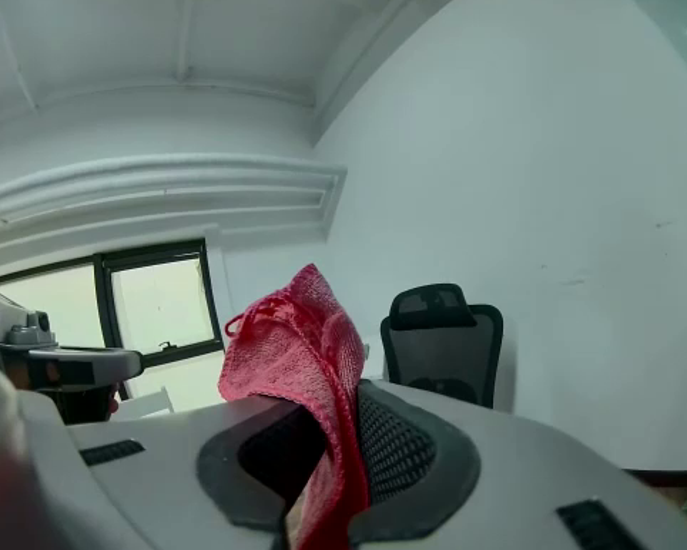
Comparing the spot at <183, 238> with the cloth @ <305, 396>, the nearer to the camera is the cloth @ <305, 396>.
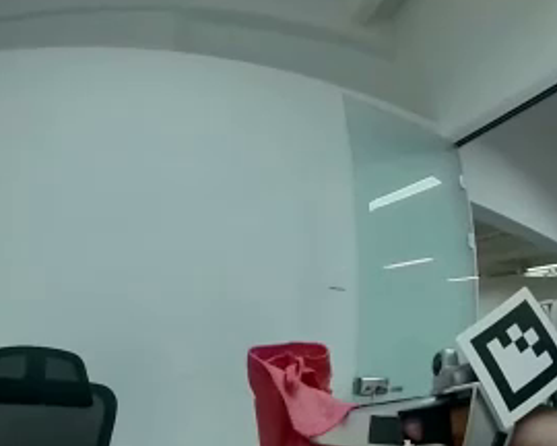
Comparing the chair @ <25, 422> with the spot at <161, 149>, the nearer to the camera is the chair @ <25, 422>.
